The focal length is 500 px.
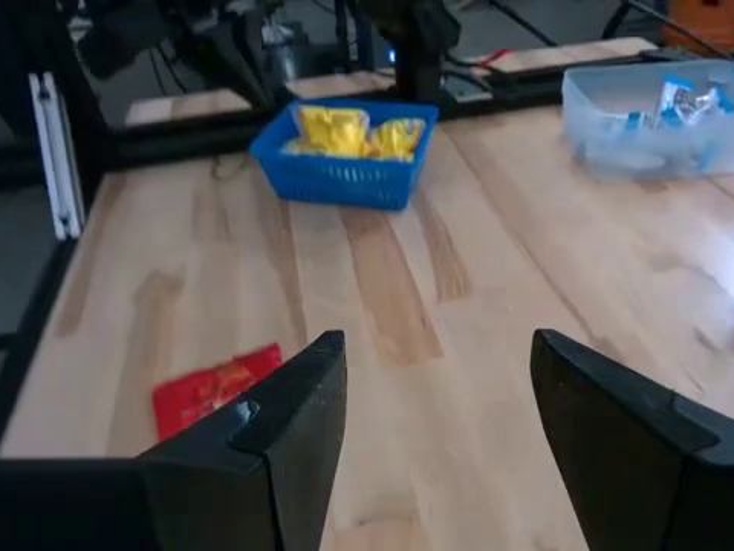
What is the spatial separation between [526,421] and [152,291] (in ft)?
0.97

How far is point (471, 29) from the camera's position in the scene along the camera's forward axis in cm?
334.2

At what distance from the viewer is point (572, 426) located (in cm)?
8.7

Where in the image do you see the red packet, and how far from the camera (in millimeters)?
(219,391), 318 millimeters

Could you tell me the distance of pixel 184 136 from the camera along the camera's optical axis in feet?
1.85

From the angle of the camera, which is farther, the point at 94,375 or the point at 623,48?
the point at 623,48

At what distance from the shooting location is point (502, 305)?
35.7 centimetres

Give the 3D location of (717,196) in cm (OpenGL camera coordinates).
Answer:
(32.3, 7.3, -43.1)

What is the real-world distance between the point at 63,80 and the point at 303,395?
1.741 feet

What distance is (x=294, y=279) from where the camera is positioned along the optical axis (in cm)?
39.9

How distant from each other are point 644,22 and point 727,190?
10.856ft

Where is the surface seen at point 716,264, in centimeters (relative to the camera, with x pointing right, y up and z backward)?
(27.3, 0.9, -36.7)

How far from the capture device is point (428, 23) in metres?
0.50

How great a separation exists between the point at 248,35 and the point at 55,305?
25.7 centimetres

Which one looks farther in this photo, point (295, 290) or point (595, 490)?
point (295, 290)

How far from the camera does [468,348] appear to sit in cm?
33.1

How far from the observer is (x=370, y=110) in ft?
1.62

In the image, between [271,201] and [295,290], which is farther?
[271,201]
